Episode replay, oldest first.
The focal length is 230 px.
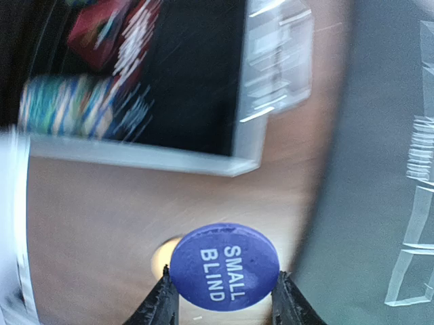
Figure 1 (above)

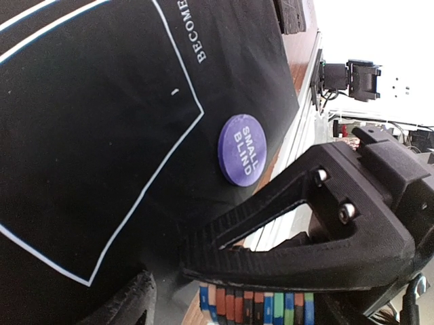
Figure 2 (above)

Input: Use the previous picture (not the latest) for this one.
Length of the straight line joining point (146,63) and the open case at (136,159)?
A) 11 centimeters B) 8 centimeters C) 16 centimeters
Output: B) 8 centimeters
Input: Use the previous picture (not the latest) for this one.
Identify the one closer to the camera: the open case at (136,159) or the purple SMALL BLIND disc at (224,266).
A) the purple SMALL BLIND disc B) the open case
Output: A) the purple SMALL BLIND disc
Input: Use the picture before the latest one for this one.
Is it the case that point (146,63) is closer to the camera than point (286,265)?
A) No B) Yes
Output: B) Yes
